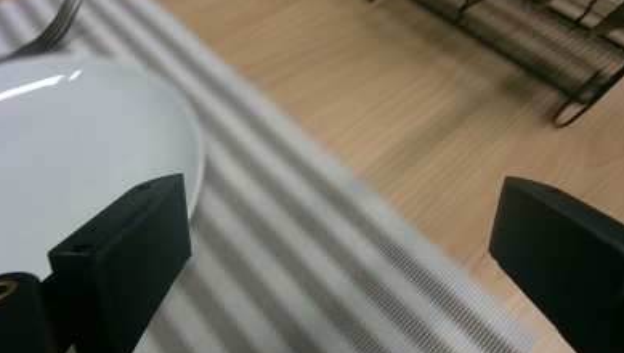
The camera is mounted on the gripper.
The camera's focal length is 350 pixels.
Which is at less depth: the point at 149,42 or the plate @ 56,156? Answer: plate @ 56,156
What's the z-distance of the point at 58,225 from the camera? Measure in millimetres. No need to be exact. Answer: 188
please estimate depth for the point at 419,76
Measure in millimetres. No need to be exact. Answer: 272
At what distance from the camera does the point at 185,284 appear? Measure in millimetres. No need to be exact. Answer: 176
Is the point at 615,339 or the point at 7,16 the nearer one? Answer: point at 615,339
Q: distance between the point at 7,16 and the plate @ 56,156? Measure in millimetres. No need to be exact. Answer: 165
